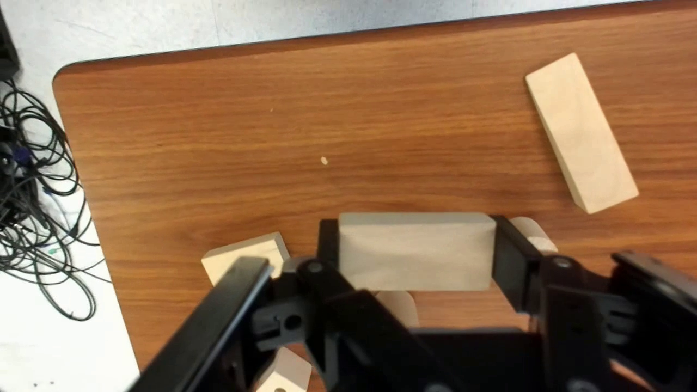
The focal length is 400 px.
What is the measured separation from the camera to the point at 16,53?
1.06 meters

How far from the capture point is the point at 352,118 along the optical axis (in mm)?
262

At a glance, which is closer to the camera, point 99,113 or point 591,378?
point 591,378

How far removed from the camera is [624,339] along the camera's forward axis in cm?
11.6

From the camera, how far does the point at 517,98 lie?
24.4 centimetres

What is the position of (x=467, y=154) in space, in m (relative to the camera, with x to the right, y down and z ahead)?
(0.077, -0.028, 0.260)

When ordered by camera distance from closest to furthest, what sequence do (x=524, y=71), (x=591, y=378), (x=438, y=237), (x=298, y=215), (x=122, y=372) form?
(x=591, y=378)
(x=438, y=237)
(x=524, y=71)
(x=298, y=215)
(x=122, y=372)

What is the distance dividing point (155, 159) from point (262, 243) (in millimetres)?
99

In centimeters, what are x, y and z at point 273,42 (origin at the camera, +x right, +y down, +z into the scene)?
(-4.9, -10.0, 25.8)

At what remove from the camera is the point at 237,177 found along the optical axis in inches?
11.31

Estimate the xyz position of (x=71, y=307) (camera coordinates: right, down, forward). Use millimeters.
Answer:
(-956, 379, 1377)

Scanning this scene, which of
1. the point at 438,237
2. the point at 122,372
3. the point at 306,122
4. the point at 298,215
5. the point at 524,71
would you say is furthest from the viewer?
the point at 122,372

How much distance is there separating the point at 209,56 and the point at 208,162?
0.238 ft

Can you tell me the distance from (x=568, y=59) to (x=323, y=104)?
0.482 ft

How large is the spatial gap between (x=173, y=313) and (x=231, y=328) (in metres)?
0.28

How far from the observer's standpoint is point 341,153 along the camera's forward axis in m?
0.27

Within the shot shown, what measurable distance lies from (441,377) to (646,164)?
24.9cm

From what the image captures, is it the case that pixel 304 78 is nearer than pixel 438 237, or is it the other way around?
pixel 438 237

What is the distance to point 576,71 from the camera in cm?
22.7

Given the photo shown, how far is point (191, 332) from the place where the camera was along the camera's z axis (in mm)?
92

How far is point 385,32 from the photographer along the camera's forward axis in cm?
24.3

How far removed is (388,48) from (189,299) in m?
0.25

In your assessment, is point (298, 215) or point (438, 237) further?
point (298, 215)
